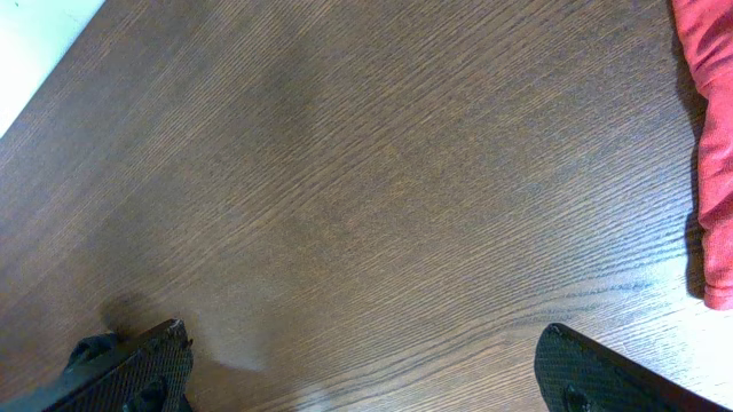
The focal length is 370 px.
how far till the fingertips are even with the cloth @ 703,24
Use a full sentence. Projected onto the approach axis, the distance from the fingertips to the cloth @ 703,24 comes to 15.0cm.
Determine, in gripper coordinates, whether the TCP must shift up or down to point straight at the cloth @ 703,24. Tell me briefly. It's up.
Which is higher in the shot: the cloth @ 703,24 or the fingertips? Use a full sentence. In the shot, the cloth @ 703,24 appears higher than the fingertips.
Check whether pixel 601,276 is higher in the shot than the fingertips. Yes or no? Yes.
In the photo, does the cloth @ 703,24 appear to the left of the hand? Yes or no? No.
